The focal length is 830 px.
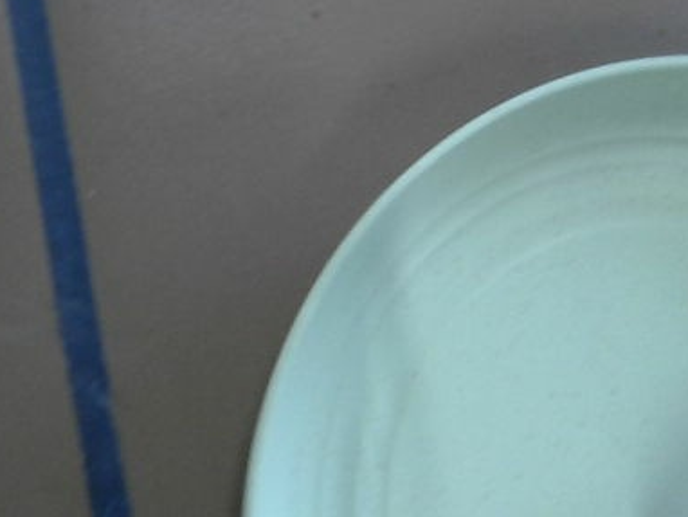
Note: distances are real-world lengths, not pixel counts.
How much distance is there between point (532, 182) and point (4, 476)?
15.6 centimetres

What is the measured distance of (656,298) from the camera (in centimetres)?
23.6

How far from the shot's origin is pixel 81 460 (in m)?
0.212

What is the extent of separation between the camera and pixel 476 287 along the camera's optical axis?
0.225 m

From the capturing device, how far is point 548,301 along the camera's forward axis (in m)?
0.230

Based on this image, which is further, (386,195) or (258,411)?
(258,411)

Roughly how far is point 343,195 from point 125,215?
0.194ft

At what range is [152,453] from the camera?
216 mm

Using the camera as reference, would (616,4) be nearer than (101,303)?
No

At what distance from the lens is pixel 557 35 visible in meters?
0.242

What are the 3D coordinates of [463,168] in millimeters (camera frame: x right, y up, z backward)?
(29, 22, -209)

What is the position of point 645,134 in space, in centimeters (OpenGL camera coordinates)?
(7.9, 3.3, -22.7)

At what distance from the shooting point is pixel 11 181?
212 millimetres

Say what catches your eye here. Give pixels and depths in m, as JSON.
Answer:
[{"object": "pale green plate", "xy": [589, 375], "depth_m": 0.232}]

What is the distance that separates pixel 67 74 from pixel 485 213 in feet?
0.383

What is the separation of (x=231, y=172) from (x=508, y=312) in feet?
0.273

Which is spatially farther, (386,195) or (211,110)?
(211,110)

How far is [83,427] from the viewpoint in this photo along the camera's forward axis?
213 millimetres
